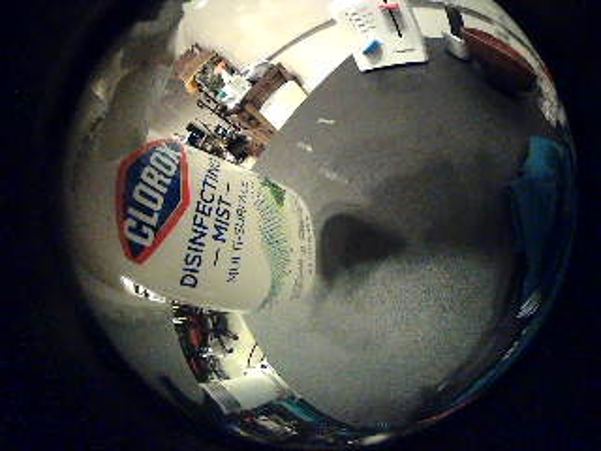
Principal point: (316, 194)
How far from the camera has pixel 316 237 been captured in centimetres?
16.9

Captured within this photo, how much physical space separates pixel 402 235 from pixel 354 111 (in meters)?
0.210

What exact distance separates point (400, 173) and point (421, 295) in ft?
0.412

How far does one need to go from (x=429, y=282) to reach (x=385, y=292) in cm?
4.1

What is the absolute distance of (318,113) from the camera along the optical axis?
28.1cm

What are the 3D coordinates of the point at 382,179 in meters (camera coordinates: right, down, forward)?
(0.072, -0.011, 0.153)

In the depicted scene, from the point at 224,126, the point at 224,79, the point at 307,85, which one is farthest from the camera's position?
the point at 224,126

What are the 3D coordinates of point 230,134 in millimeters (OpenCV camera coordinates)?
(-2024, -1240, 2739)

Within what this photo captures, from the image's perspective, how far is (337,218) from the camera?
0.164m

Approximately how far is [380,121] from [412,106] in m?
0.057

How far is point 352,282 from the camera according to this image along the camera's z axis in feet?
0.410

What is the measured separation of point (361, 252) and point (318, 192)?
0.319 ft

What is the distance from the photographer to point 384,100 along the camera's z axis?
199 mm

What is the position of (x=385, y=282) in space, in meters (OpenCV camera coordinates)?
(0.063, 0.088, 0.109)

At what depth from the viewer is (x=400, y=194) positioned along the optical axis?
0.135 m

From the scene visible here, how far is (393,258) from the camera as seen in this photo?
11.5 centimetres

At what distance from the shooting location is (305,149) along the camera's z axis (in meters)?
0.250

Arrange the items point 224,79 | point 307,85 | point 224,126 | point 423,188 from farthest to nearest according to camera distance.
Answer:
point 224,126, point 307,85, point 224,79, point 423,188

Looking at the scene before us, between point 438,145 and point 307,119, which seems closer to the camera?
point 438,145

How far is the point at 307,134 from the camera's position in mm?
269

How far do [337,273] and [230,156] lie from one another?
2980 mm

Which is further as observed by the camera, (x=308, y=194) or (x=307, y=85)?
(x=307, y=85)

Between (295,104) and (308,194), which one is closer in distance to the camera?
(308,194)
